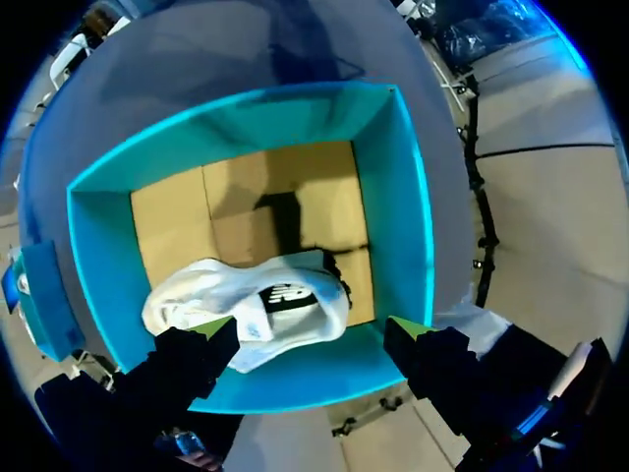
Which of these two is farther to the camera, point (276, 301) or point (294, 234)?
point (294, 234)

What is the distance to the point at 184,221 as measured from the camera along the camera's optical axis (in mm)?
256

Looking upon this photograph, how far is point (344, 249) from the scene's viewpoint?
29.0cm

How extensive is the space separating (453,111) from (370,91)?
1.609 m

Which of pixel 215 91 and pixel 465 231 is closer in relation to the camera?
pixel 215 91

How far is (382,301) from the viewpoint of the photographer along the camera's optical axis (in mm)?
272

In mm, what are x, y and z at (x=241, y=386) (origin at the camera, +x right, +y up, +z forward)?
(-87, -178, 197)

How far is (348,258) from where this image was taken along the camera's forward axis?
29.2 cm

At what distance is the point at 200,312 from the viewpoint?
17.8 centimetres

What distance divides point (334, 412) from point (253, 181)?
1.863 metres

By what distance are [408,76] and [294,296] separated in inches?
16.71

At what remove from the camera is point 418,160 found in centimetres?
14.5

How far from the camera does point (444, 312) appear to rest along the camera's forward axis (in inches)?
13.52

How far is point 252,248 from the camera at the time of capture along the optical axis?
275 millimetres

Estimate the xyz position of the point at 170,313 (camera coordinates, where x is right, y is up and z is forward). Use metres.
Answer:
(-0.170, -0.087, 0.196)

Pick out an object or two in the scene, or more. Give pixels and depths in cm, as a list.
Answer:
- sneaker (246, 300): 18.3 cm

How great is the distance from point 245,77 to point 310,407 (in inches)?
17.68

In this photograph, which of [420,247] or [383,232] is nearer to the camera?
[420,247]
